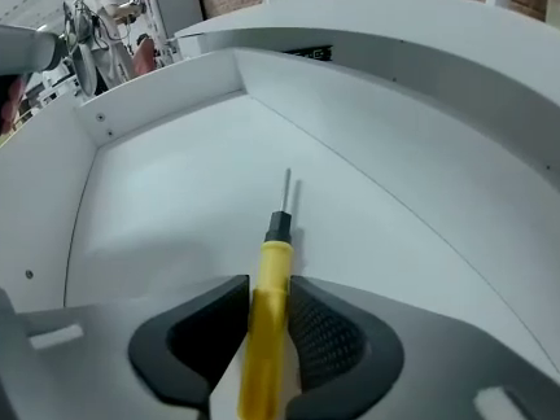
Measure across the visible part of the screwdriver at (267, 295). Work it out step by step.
Physical size ≈ 1.8 cm
Edge pixels: (253, 294), (286, 298)
Apparent size = √((286 − 253)² + (298 − 294)²) = 33 px
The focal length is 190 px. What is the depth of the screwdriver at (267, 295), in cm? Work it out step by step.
Distance = focal length × physical size / apparent size = 190 × 1.8 / 33 = 10.4 cm
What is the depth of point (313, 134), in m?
0.21
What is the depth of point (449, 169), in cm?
8.7
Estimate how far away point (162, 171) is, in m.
0.20
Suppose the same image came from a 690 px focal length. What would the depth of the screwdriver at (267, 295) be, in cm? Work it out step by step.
Distance = focal length × physical size / apparent size = 690 × 1.8 / 33 = 37.6 cm
